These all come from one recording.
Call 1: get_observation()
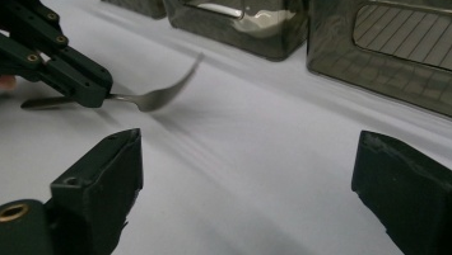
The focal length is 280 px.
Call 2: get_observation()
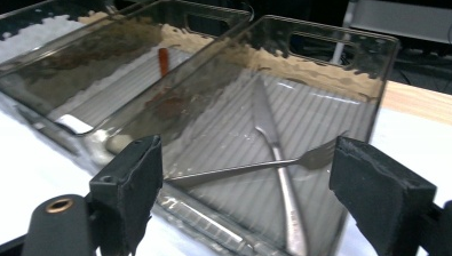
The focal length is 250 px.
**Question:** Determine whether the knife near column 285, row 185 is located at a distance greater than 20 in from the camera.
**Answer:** no

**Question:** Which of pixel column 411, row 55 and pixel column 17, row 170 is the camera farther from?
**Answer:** pixel column 411, row 55

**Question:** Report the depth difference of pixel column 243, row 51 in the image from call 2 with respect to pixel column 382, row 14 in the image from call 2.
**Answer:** approximately -39.1 in

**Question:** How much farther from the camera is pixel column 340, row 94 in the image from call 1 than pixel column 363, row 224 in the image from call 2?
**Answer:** 4.5 in

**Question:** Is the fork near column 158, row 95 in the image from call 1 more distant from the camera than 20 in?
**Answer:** no

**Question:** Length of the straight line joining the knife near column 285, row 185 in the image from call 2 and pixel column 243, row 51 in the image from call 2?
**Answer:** approximately 6.7 in

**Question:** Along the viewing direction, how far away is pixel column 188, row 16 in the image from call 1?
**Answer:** approximately 10.7 in

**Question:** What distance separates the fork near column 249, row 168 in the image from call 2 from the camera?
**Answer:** approximately 9.4 in

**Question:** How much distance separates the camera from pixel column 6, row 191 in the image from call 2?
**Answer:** approximately 9.2 in

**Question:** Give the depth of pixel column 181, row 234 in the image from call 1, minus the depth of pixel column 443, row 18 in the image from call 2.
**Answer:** -41.5 in

